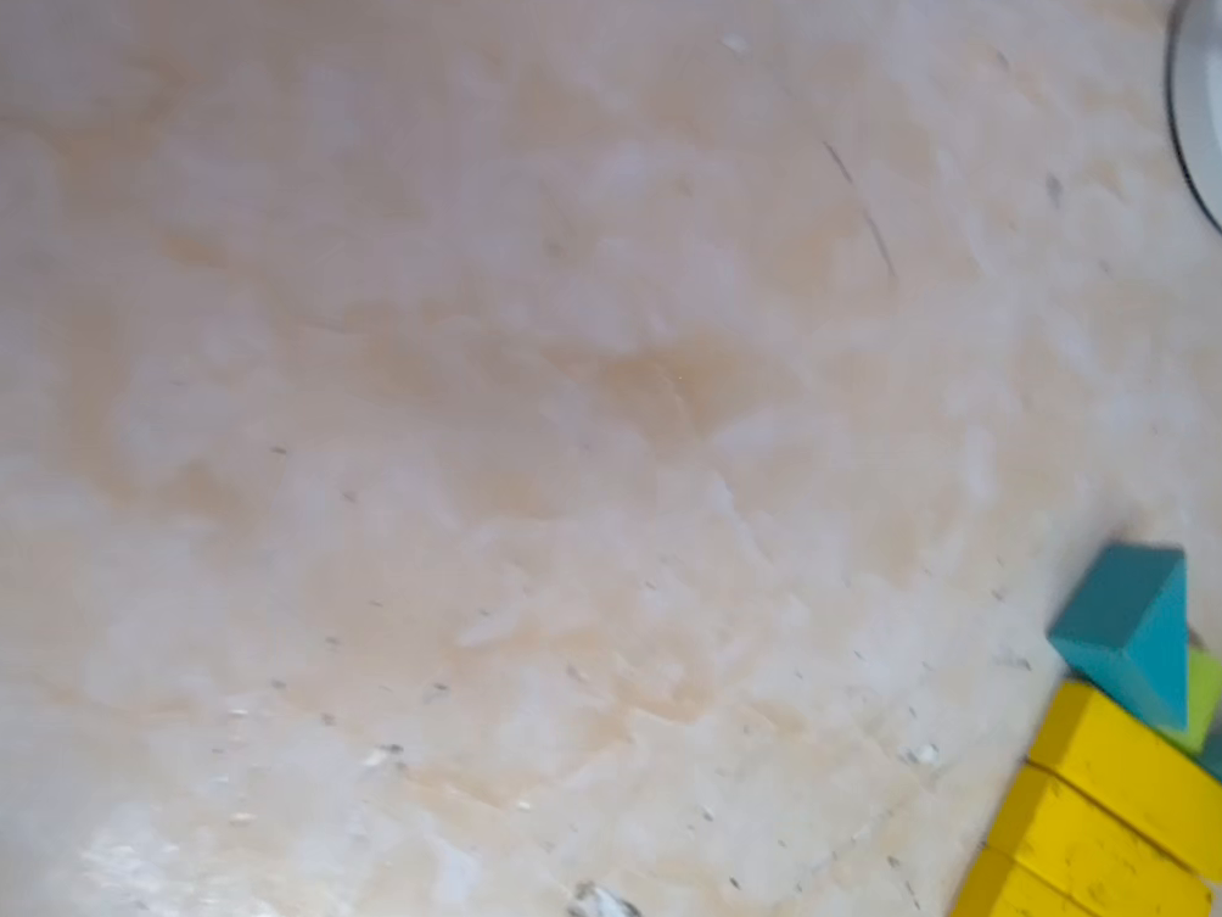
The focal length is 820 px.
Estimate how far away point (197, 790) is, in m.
0.215
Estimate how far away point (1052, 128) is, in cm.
28.1
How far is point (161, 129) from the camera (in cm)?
20.6
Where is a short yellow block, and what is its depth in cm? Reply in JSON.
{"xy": [1063, 836], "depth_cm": 27.6}
